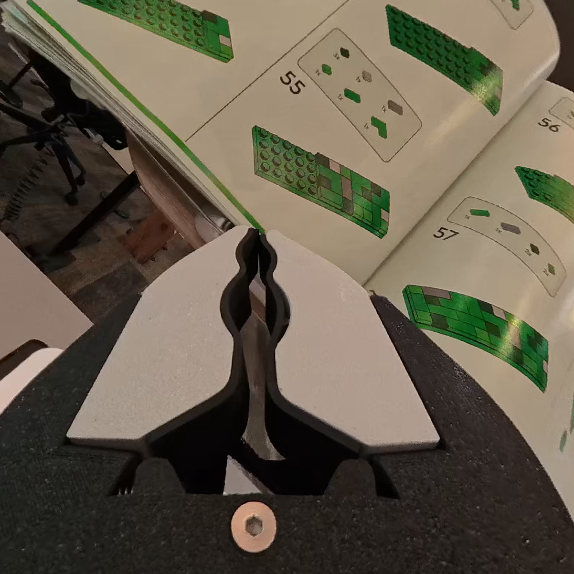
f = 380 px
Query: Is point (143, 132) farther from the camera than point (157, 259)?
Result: nope
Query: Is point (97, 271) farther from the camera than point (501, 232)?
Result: yep
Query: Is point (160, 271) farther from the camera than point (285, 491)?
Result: yep
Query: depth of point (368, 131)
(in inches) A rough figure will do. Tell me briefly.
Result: Looks like 6 inches.
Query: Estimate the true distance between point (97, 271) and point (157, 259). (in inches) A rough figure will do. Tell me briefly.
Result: 31 inches or so.
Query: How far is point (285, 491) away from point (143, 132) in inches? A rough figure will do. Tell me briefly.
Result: I'd say 7 inches.
